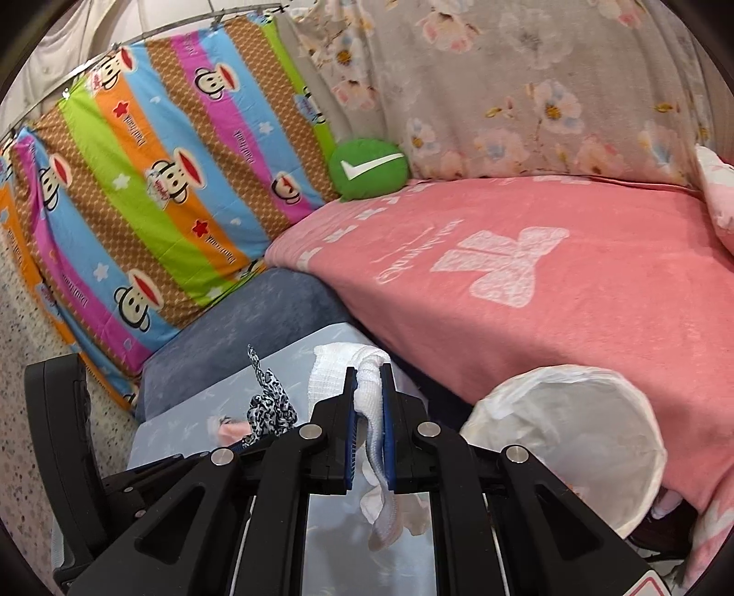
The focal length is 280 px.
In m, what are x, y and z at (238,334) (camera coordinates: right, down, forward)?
(-0.376, 0.075, 0.763)

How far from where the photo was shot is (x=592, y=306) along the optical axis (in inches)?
12.57

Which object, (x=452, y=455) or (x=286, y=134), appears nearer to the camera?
(x=452, y=455)

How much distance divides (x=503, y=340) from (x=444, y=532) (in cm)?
37.9

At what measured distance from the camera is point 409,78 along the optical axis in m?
0.79

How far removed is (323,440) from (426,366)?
553 millimetres

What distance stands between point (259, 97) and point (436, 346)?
1.15m

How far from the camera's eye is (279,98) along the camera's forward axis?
920 millimetres

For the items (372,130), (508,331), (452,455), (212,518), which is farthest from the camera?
(372,130)

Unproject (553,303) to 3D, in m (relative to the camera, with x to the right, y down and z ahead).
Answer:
(0.274, -0.008, 0.358)

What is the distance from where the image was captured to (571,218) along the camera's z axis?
49.7cm

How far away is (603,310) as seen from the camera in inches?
11.95

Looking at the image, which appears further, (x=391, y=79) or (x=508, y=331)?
(x=391, y=79)

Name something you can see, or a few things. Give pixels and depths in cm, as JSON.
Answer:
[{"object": "striped monkey-print quilt", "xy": [160, 183], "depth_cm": 72.0}, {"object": "white-lined trash bin", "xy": [569, 439], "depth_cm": 34.2}, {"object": "green round pillow", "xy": [369, 170], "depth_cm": 114.3}, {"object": "white sock", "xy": [367, 399], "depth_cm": 10.8}, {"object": "pink blanket", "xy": [527, 265], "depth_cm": 44.5}]

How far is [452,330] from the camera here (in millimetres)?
464

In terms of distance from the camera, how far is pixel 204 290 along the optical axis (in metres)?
0.97

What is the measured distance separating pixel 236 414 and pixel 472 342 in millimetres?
441

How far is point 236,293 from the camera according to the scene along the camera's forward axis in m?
1.04
